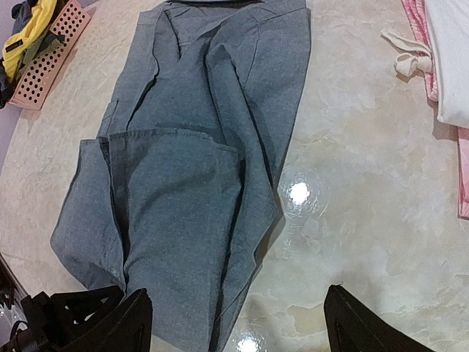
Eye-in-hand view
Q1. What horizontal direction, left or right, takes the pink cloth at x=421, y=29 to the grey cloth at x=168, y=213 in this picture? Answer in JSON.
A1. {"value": "left"}

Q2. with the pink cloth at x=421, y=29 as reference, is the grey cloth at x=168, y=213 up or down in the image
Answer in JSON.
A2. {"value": "down"}

